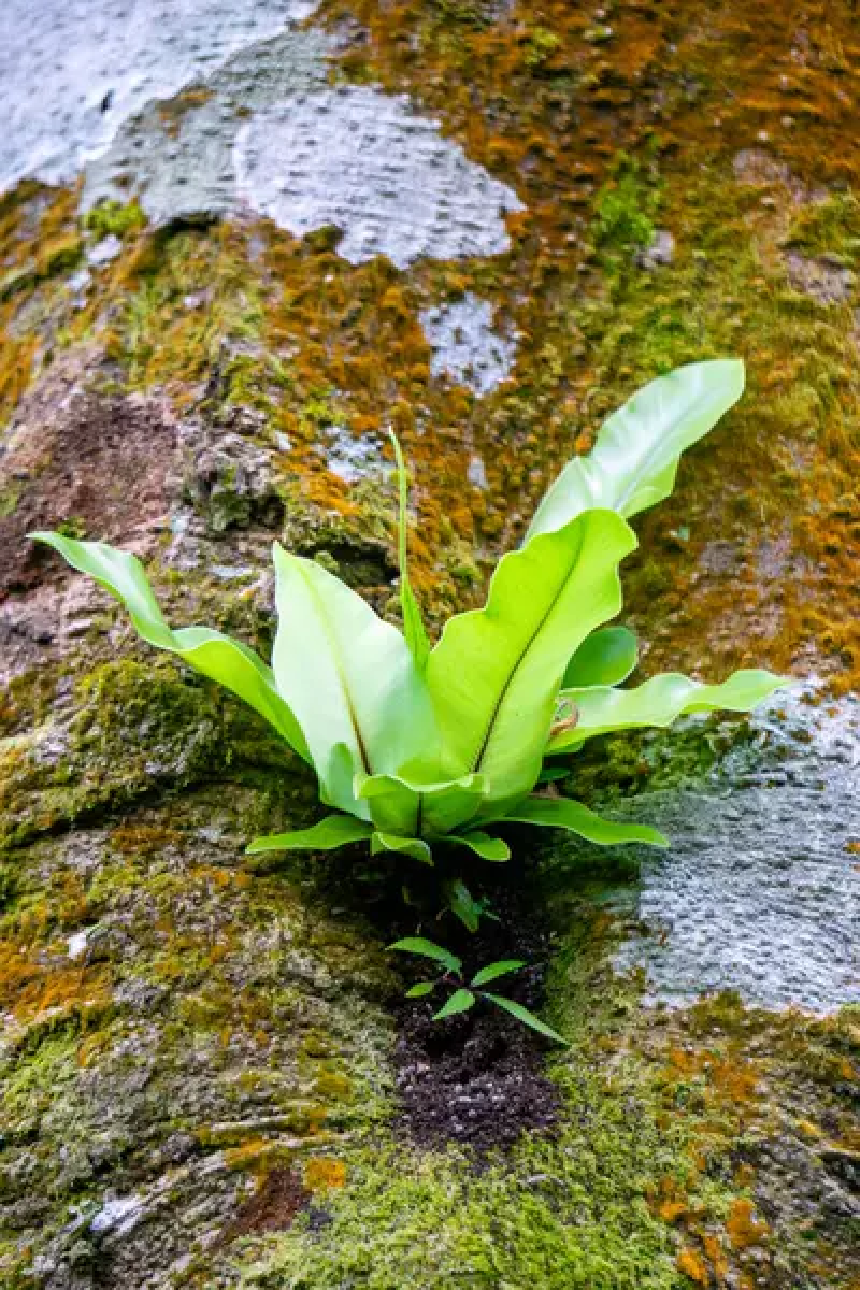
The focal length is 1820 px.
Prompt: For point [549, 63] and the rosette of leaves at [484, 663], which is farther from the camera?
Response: point [549, 63]

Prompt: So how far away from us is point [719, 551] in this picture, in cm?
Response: 130.3 centimetres

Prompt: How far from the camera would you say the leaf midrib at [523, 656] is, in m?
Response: 1.060 metres

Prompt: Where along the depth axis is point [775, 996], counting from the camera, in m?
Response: 1.042 metres

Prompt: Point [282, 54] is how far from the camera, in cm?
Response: 150.0 centimetres

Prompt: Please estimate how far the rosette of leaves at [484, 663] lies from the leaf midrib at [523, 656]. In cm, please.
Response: 2.3 centimetres

